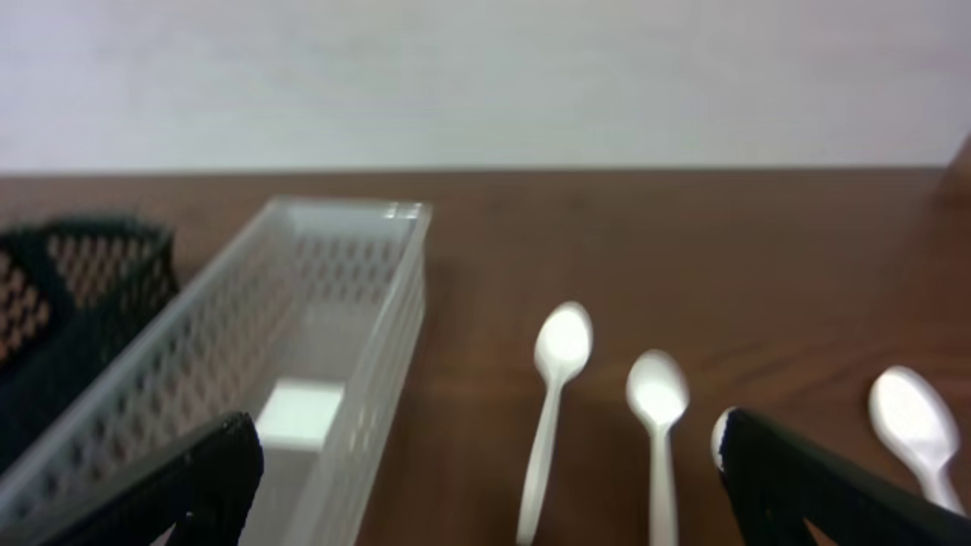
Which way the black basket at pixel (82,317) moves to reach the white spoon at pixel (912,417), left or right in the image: right.
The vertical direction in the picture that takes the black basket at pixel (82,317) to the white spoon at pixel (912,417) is down.
